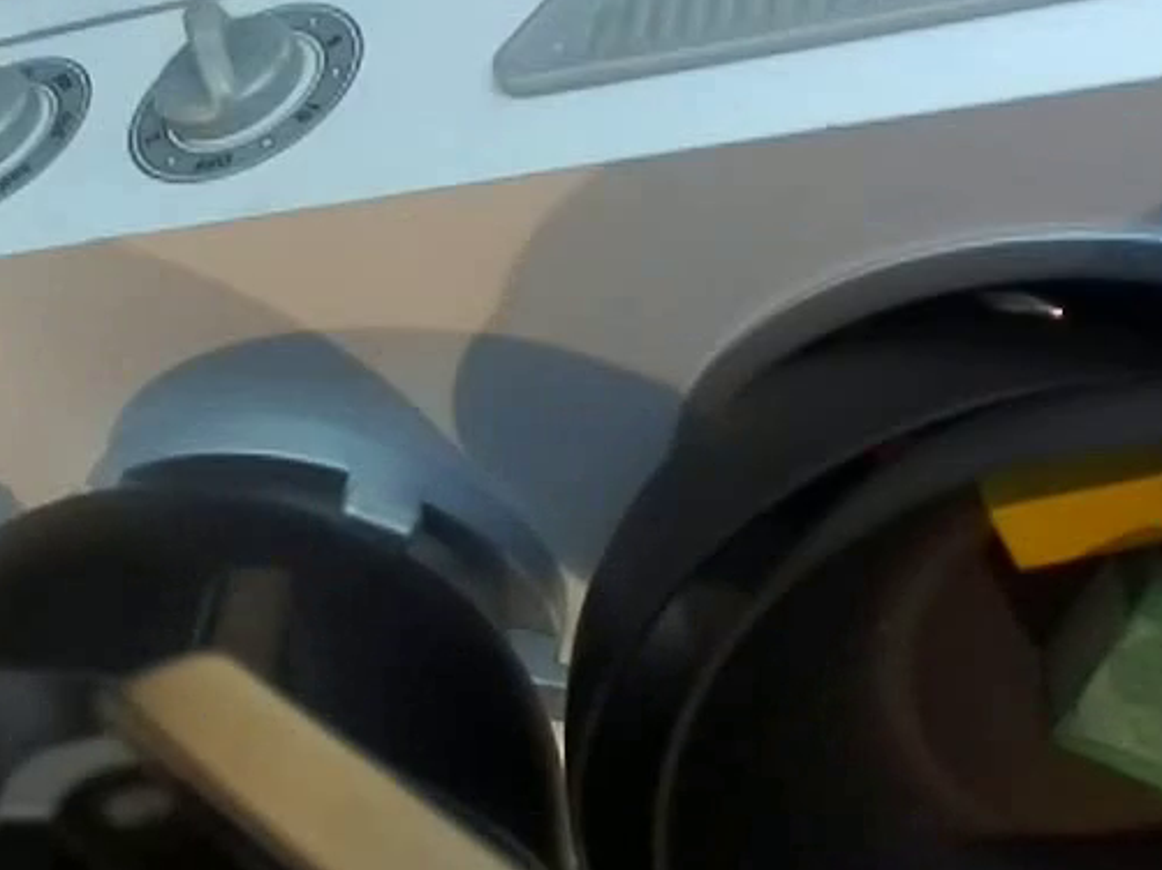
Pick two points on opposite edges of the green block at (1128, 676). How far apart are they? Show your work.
True size ~ 3.8 cm
Edges: (1125, 773), (1133, 556)
Apparent size = sqrt((1133 - 1125)**2 + (773 - 556)**2) = 217 px
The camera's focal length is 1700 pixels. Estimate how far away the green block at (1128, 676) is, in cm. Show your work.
Distance = focal length * true size / apparent size = 1700 * 3.8 / 217 = 29.8 cm
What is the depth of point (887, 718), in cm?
32.6
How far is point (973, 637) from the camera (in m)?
0.32
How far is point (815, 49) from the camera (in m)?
0.31
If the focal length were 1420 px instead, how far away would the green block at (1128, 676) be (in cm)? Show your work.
Distance = focal length * true size / apparent size = 1420 * 3.8 / 217 = 24.9 cm
